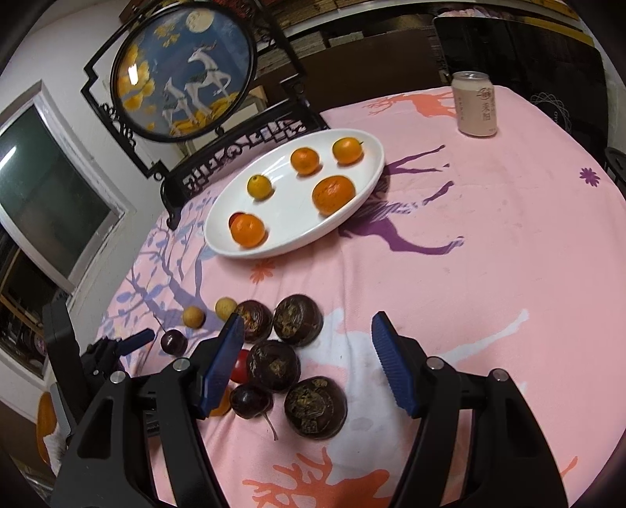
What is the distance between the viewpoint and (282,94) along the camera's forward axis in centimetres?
97.7

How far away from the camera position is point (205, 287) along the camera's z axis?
0.914 ft

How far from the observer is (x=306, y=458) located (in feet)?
0.402

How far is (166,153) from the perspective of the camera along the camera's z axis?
47.86 inches

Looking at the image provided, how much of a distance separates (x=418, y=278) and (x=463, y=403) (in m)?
0.125

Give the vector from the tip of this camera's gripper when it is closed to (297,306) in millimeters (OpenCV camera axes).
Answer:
(-10, 3, 52)

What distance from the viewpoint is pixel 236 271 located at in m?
0.273

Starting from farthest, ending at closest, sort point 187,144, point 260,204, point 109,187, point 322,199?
point 187,144 > point 109,187 > point 260,204 > point 322,199

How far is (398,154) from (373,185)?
0.113 m

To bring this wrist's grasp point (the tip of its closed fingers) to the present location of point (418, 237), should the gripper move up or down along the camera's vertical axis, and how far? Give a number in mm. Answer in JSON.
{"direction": "up", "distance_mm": 52}

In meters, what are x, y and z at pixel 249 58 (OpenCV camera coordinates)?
(-0.111, -0.361, 0.320)

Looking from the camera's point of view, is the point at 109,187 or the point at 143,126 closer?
the point at 143,126

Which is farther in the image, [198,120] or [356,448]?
[198,120]

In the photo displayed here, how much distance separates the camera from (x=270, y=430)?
146 millimetres

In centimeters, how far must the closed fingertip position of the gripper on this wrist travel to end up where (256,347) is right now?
5.9

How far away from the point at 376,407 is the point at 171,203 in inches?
20.86

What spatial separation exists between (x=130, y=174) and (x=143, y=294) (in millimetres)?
1117

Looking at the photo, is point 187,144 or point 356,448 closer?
point 356,448

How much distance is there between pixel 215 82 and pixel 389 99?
1.190 ft

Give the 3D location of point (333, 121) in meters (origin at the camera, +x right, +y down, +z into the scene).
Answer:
(0.050, -0.283, 0.452)

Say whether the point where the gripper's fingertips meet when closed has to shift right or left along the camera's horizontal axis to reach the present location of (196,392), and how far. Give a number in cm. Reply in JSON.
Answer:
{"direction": "left", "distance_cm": 3.9}

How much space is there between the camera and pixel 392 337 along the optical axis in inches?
3.76

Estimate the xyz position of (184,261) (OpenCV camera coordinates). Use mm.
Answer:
(-196, 10, 344)

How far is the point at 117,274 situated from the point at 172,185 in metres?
0.928

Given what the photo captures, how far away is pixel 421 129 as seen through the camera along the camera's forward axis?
12.06 inches

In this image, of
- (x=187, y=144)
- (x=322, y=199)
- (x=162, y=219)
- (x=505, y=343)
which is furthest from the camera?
(x=187, y=144)

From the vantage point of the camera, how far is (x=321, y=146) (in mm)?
353
